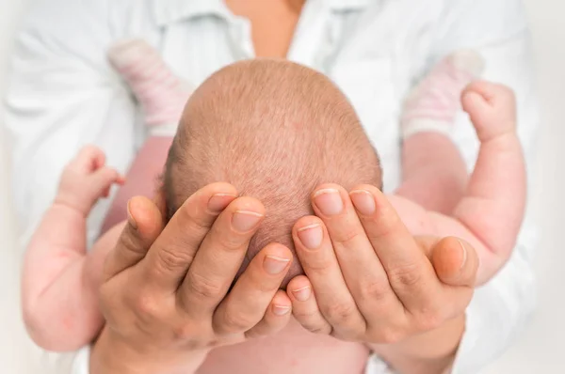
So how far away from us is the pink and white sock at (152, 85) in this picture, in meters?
Depth: 0.694 meters.
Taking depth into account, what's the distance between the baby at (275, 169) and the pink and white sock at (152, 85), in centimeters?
26.8 centimeters
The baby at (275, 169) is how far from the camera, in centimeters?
Roughly 44.7 centimeters.
